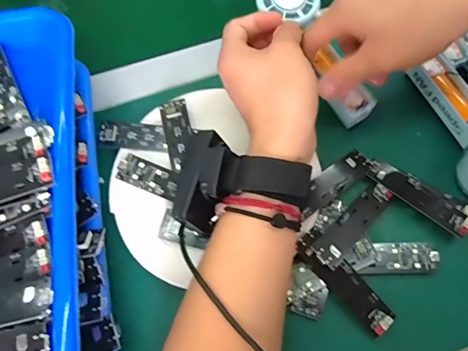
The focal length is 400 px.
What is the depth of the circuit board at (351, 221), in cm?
32.5
